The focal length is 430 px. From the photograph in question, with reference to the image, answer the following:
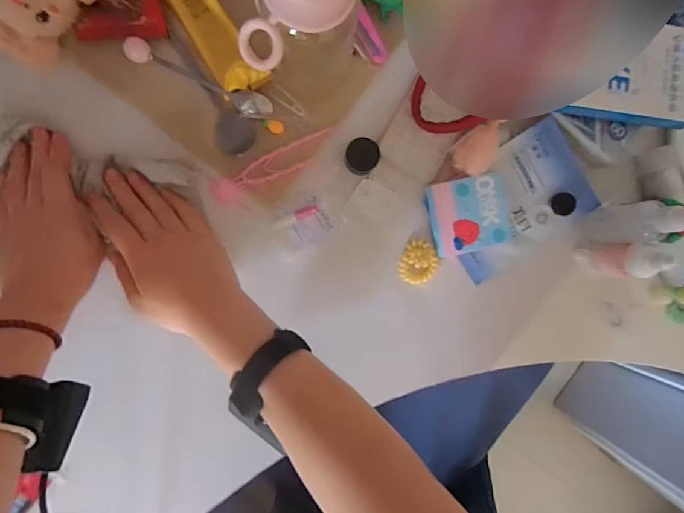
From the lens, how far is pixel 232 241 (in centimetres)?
42.9

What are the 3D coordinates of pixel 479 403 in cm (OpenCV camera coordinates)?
(31.7, 33.8, 95.8)

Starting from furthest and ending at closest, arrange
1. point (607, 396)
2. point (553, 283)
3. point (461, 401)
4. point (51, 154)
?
point (607, 396)
point (461, 401)
point (553, 283)
point (51, 154)

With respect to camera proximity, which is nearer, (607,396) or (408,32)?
(408,32)

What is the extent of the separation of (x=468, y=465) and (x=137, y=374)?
0.790 meters

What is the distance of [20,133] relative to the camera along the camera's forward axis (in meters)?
0.425

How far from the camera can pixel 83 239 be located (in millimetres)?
405

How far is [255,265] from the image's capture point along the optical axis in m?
0.430

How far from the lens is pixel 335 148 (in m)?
0.443

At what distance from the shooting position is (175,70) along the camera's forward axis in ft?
1.394

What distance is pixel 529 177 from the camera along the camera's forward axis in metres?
0.443

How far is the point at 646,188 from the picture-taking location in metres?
0.450

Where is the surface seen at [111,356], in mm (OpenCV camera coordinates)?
(-224, 98, 441)

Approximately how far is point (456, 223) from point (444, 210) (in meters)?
0.019

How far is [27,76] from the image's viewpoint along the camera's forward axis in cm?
41.8

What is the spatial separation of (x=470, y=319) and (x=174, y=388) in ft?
1.038

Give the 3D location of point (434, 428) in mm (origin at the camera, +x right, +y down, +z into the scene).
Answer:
(221, 403, 986)

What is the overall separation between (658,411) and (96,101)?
123.9 centimetres

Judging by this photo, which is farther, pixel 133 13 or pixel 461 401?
pixel 461 401

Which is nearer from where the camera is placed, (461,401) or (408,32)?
(408,32)

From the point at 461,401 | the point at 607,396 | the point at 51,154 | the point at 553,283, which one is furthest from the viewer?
the point at 607,396

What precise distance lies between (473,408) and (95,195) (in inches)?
33.96

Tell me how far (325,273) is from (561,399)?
1102 mm
